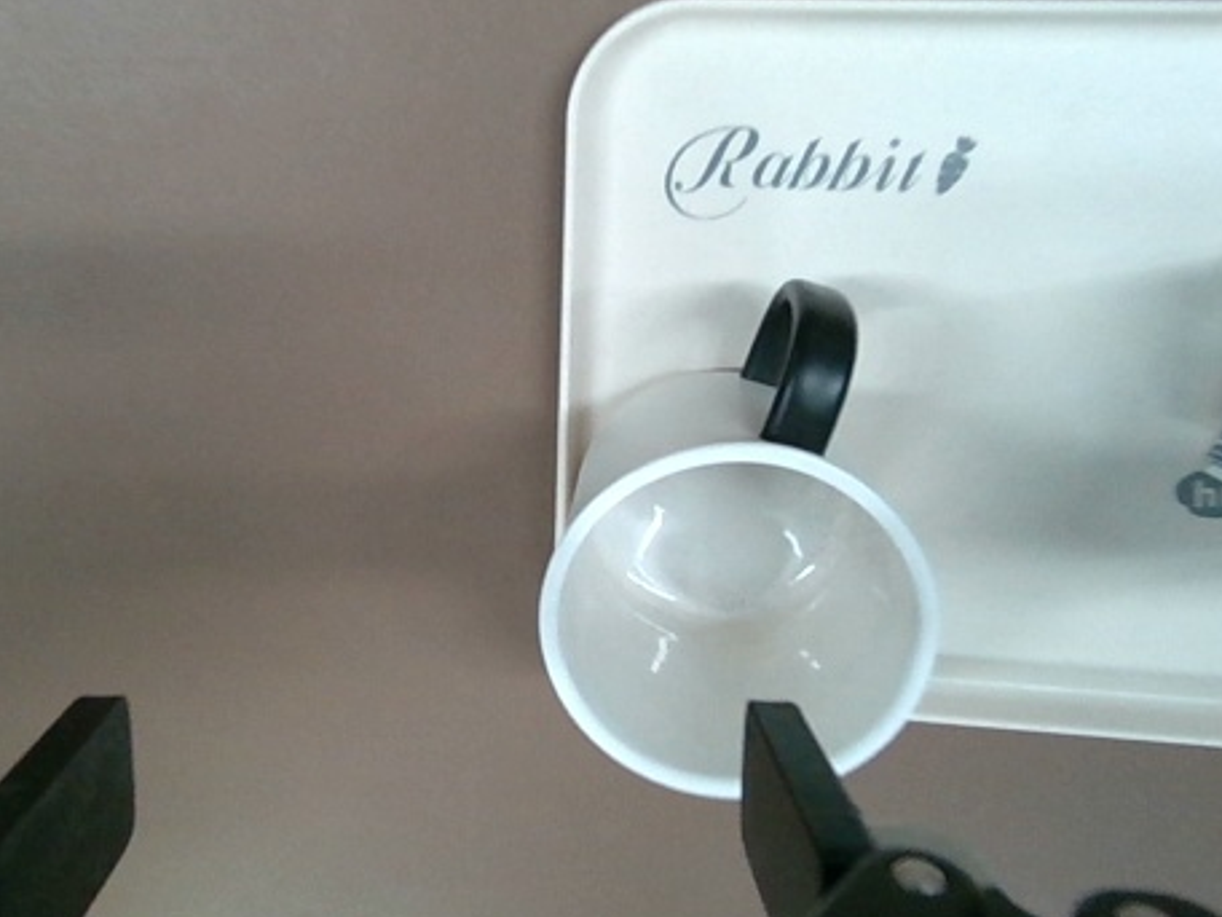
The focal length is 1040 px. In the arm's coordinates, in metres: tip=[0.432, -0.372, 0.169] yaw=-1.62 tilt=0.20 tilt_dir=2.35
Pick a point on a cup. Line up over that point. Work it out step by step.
Cup: at (740, 618)
Going straight down, the gripper lands at: (545, 426)
Offset right in the picture: about 0.064 m
Offset up in the picture: about -0.063 m
Picture right, in the arm's axes = (cos(yaw), sin(yaw)) = (cos(-1.62), sin(-1.62)) = (-0.049, -0.999)
Picture up, in the arm's axes = (-sin(yaw), cos(yaw)) = (0.999, -0.049)
Move = offset right * picture right + offset up * picture up = 0.064 * (-0.049, -0.999) + (-0.063) * (0.999, -0.049) = (-0.066, -0.061) m
New position = tip + move = (0.432, -0.372) + (-0.066, -0.061) = (0.366, -0.433) m
Length of the move = sqrt((-0.066)^2 + (-0.061)^2) = 0.090 m
Already lined up (within 0.02 m)? 0.090 >= 0.02, so no
